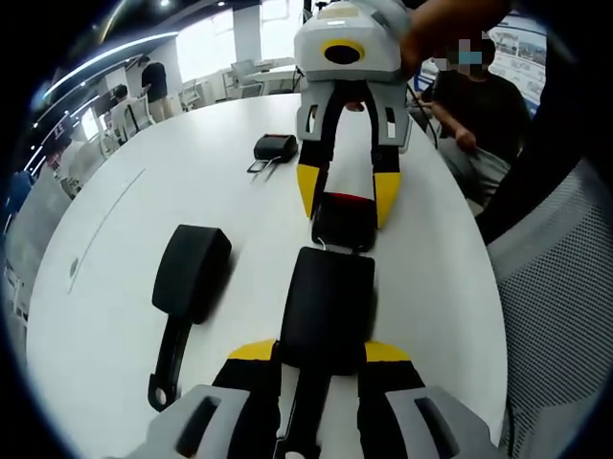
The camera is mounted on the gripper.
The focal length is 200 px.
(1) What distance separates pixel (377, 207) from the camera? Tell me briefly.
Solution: 158 millimeters from the camera.
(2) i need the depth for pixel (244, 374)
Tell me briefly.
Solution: Maybe 71 millimeters.
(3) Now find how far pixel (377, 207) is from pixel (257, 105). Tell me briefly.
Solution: Somewhere around 492 millimeters.
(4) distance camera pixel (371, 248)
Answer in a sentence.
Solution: I'd estimate 165 millimeters.
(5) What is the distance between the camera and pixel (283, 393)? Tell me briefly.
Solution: About 101 millimeters.
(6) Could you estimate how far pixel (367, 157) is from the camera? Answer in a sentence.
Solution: I'd estimate 251 millimeters.
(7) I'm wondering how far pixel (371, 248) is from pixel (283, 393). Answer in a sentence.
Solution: My estimate is 129 millimeters.
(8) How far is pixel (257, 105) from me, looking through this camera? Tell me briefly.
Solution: 440 millimeters, roughly.
